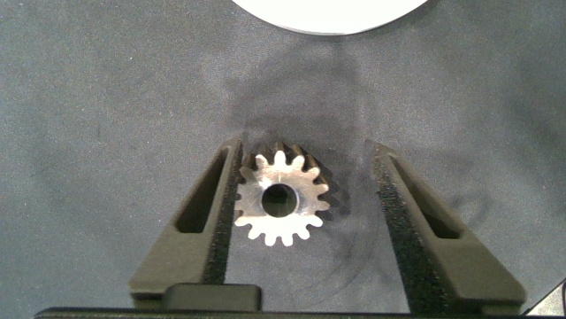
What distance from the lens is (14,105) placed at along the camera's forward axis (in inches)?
4.92

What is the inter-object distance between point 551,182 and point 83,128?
0.23 m

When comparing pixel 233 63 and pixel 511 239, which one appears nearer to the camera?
pixel 233 63

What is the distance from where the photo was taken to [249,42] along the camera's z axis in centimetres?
12.3

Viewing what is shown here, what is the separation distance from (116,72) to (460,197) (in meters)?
0.17

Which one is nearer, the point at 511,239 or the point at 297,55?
the point at 297,55

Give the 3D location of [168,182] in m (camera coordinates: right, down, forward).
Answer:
(-0.054, 0.011, 0.137)

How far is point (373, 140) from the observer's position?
13.6cm

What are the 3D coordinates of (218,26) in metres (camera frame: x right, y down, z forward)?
(-0.027, -0.056, 0.121)

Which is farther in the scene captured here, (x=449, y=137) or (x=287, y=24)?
(x=449, y=137)

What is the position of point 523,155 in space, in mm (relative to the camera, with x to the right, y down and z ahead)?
(120, -2, 142)

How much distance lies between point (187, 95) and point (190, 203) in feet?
0.20

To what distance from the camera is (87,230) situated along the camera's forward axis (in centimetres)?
14.1

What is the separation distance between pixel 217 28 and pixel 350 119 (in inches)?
2.77

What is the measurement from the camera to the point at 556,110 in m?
0.14

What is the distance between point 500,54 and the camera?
130 millimetres

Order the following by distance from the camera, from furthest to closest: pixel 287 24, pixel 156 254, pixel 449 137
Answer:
1. pixel 449 137
2. pixel 287 24
3. pixel 156 254

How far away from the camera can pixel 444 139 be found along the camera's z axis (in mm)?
138

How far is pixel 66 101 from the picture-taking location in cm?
12.5

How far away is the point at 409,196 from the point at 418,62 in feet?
0.23

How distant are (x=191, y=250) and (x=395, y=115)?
0.11m

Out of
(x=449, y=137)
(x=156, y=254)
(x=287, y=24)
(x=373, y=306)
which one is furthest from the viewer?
(x=373, y=306)

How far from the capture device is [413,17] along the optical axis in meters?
0.12
